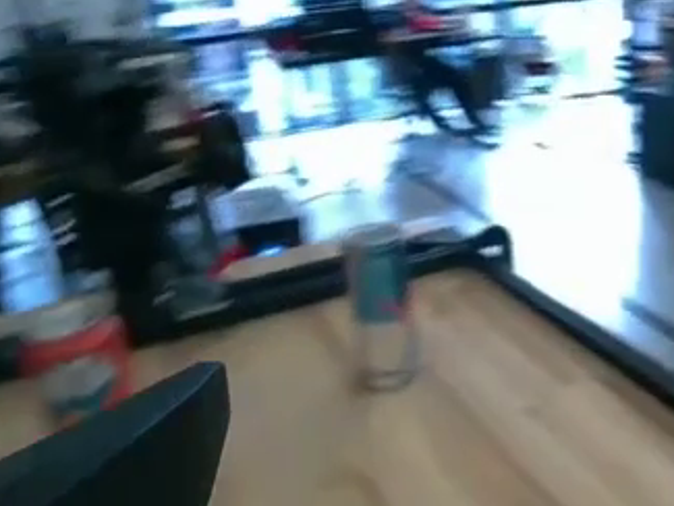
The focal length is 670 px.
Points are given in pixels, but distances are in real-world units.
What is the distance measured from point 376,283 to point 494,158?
14.973ft

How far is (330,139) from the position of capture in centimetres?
499.7

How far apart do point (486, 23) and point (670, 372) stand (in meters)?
4.808

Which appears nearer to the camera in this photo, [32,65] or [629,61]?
[32,65]

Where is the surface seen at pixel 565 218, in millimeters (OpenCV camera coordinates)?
(1266, -191, 3633)

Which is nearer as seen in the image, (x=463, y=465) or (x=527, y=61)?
(x=463, y=465)

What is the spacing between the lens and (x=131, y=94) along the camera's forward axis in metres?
0.552

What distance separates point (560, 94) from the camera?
5.058 metres

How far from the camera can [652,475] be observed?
0.434m

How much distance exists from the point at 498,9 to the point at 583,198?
69.18 inches

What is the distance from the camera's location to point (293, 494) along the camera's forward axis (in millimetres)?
483

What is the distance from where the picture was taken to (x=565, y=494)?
0.434 m

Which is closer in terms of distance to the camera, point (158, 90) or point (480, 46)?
point (158, 90)

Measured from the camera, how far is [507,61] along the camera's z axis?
499.7 centimetres

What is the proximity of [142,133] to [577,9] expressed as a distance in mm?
5074

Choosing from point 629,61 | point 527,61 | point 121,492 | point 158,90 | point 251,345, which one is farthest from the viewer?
point 527,61

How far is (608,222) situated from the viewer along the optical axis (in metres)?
3.514

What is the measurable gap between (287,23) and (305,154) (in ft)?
2.896

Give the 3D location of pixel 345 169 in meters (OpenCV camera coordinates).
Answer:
(0.074, -0.577, 4.755)

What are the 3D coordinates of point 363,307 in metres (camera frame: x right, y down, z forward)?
(0.024, 0.046, 0.567)

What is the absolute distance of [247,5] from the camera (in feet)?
15.363

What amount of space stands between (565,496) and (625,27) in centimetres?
523.3

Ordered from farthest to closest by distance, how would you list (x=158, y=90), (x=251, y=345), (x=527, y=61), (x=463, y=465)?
(x=527, y=61) → (x=251, y=345) → (x=158, y=90) → (x=463, y=465)
